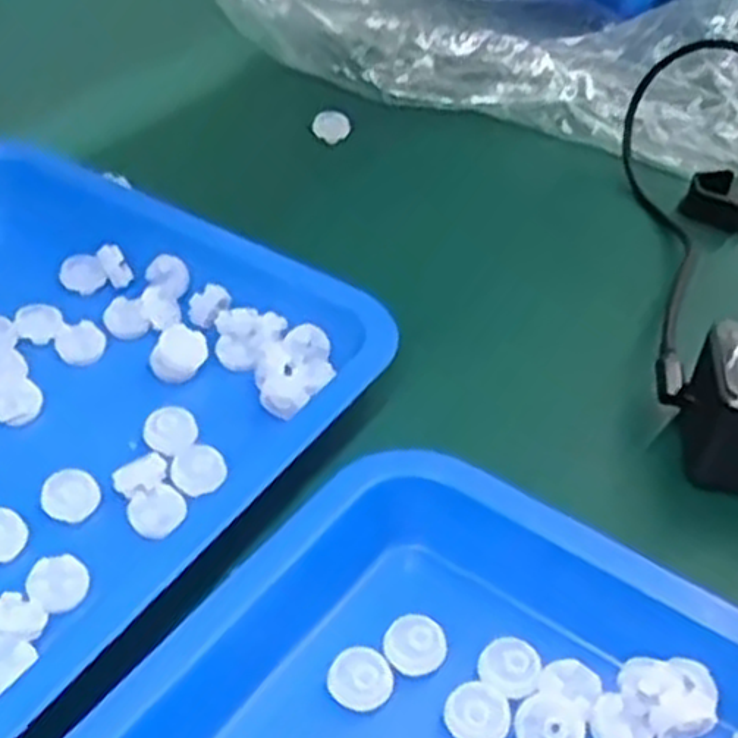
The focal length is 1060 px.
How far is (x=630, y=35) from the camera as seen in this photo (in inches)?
28.25

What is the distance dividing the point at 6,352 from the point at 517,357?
249 mm

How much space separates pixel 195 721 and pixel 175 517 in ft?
0.278

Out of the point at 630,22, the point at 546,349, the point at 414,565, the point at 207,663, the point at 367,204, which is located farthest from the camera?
the point at 630,22

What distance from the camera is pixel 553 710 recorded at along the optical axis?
13.18 inches

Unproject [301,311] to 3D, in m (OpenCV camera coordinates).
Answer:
(-0.030, -0.025, 0.463)

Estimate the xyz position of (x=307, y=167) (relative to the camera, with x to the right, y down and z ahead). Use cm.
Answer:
(-3.5, -11.3, 60.2)

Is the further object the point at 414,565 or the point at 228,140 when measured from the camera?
the point at 228,140

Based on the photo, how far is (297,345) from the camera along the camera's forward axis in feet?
1.481

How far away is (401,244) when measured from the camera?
587mm

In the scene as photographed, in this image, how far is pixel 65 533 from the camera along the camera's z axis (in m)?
0.386

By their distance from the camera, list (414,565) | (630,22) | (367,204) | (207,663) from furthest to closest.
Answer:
(630,22), (367,204), (414,565), (207,663)

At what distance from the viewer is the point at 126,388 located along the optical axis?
44.9 cm

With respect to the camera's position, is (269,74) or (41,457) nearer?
(41,457)

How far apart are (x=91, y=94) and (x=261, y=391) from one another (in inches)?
13.63

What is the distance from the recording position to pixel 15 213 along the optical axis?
1.686 feet

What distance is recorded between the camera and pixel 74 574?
366 millimetres

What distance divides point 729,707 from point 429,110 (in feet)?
1.328

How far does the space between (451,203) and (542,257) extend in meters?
0.061

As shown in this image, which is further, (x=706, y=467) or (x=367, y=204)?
(x=367, y=204)

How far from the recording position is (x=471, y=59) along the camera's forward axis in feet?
2.167

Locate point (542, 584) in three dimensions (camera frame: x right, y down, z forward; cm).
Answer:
(6.1, 7.6, 37.2)

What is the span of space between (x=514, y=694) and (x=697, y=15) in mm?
509
